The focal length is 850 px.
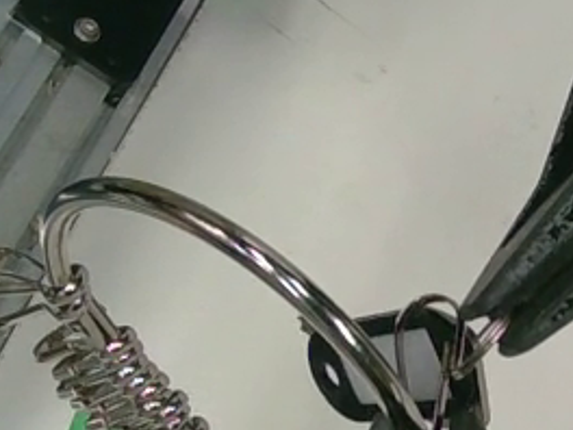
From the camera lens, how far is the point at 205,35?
1.829 ft

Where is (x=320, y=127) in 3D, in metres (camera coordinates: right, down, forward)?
(0.024, -0.057, 0.578)

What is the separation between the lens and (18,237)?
0.479m

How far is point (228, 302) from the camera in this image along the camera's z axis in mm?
518

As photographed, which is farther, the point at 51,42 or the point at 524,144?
the point at 524,144

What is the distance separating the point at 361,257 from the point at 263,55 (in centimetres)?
14.4

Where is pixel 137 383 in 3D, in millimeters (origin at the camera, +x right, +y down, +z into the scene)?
(-31, 36, 183)

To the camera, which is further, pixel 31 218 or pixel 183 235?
pixel 183 235

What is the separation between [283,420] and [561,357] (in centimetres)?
24.4

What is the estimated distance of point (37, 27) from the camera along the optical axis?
0.508m

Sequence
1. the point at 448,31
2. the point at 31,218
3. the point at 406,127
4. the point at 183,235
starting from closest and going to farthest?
the point at 31,218 → the point at 183,235 → the point at 406,127 → the point at 448,31

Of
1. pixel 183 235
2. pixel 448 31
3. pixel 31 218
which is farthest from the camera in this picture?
pixel 448 31

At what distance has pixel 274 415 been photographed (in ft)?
1.679

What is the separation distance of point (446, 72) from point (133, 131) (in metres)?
0.246

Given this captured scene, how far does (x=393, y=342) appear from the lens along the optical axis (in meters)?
0.148

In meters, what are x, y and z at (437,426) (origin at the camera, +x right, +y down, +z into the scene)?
(0.025, 0.035, 0.136)

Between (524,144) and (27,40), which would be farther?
(524,144)

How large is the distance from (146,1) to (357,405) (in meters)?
0.430

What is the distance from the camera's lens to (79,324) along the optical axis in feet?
0.595

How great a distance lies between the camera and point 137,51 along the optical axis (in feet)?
1.736

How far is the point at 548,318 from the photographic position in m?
0.128

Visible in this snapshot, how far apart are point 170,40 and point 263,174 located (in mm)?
96

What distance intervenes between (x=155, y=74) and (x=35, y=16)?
6.9 cm
